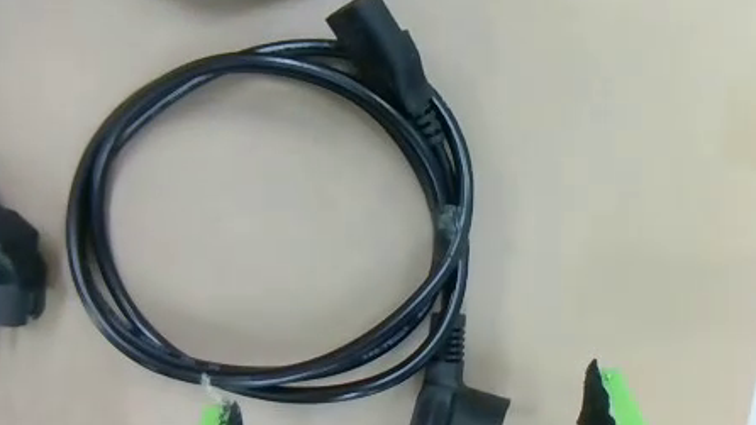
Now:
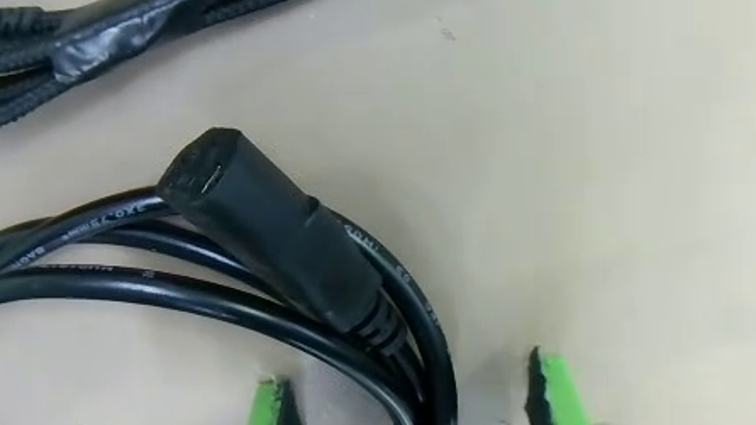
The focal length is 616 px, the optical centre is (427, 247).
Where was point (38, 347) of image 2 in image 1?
[202, 145]
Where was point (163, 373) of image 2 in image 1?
[285, 169]
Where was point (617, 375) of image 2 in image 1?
[586, 214]
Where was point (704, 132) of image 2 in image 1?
[626, 53]
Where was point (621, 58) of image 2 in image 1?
[570, 6]
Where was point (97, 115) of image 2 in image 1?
[284, 5]
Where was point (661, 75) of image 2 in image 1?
[595, 18]
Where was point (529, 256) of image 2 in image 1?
[521, 114]
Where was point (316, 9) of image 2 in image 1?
out of view
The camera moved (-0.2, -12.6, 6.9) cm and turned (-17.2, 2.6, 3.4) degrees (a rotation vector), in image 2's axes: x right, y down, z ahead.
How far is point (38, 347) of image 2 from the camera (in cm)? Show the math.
Same point in image 1: (202, 145)
Lens distortion: too large to triangulate
Depth by eye: about 13.6 cm
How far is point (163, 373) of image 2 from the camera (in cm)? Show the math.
Same point in image 1: (285, 169)
Lens distortion: too large to triangulate
Depth by eye: about 14.4 cm
